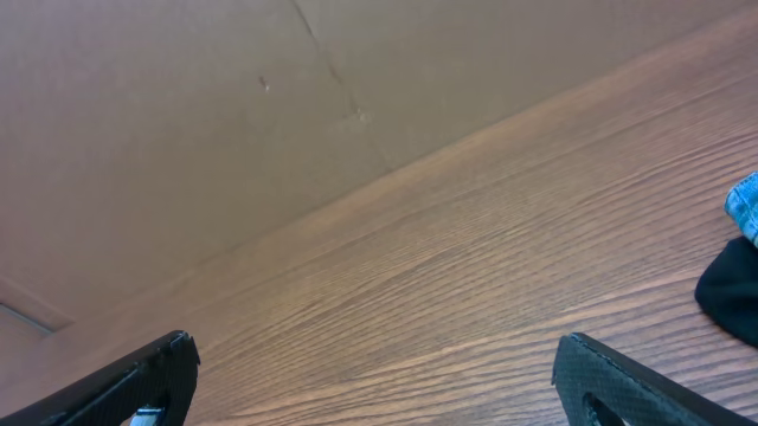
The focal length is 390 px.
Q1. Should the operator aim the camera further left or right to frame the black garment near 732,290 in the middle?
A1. right

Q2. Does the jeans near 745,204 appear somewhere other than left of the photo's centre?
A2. yes

